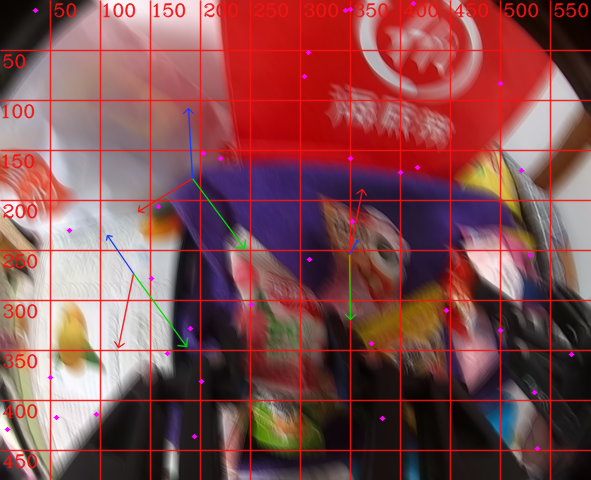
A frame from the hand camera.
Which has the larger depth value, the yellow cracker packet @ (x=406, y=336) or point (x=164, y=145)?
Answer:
point (x=164, y=145)
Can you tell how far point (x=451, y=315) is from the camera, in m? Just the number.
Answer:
0.141
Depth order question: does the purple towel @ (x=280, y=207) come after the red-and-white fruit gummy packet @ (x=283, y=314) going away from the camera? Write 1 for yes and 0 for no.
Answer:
1
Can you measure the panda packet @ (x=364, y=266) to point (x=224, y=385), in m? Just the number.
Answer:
0.087
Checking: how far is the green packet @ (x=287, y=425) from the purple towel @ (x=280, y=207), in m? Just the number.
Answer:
0.146
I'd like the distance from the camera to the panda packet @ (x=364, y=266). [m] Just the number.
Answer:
0.115
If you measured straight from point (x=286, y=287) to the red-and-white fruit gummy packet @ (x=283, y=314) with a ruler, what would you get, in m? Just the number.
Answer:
0.012
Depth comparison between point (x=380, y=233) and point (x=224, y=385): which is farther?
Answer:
point (x=380, y=233)
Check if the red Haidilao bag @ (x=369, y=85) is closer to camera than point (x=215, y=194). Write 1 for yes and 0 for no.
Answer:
1
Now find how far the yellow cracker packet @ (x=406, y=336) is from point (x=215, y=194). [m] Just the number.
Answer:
0.157
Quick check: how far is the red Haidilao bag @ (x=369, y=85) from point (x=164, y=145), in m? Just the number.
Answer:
0.143
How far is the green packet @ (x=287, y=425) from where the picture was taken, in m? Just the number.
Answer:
0.086
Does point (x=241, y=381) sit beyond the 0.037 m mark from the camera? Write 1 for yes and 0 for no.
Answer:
1
